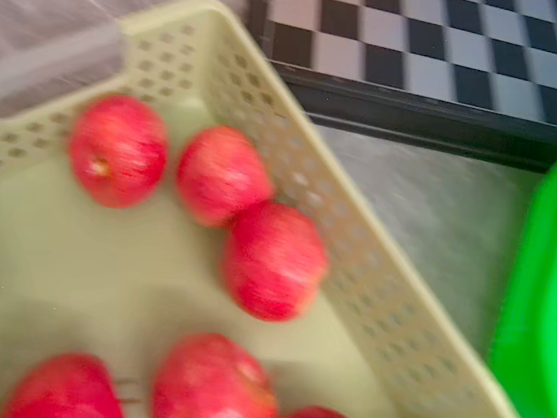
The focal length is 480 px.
Operator: Tell me how wide the bare red apple at pixel (118,146) is. (Unit: m)
Robot: 0.061 meters
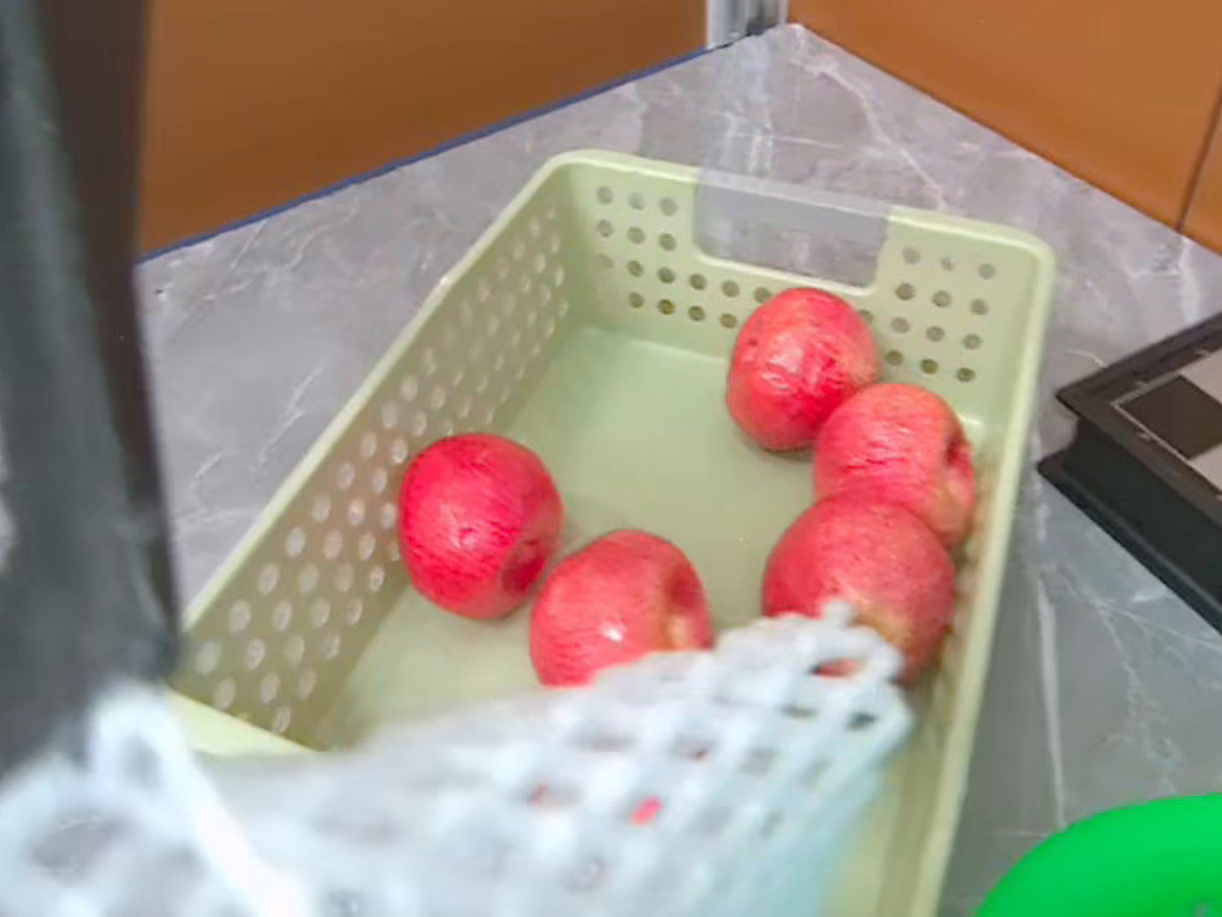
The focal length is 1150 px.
Operator: Tell me how wide the red apple at pixel (479,512) is. (Unit: m)
Robot: 0.059 meters
